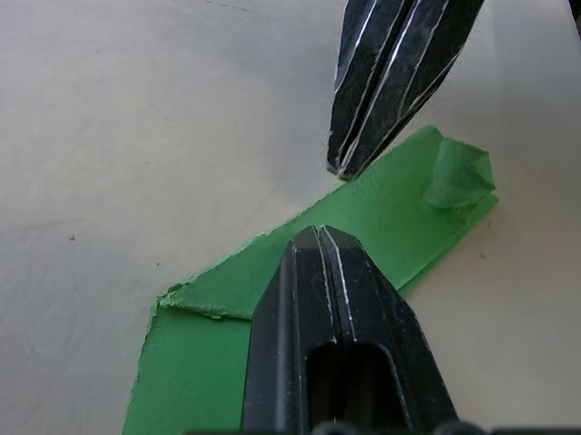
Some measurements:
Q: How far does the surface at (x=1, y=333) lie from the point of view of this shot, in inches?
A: Roughly 3.1 inches.
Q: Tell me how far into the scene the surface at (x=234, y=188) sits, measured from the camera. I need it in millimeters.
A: Roughly 106 millimeters.
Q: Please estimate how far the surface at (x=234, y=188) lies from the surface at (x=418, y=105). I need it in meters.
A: Roughly 0.055 meters.
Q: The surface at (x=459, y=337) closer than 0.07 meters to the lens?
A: No.
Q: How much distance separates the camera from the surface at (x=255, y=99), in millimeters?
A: Roughly 127 millimeters.
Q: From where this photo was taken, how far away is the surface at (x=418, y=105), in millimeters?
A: Roughly 84 millimeters.
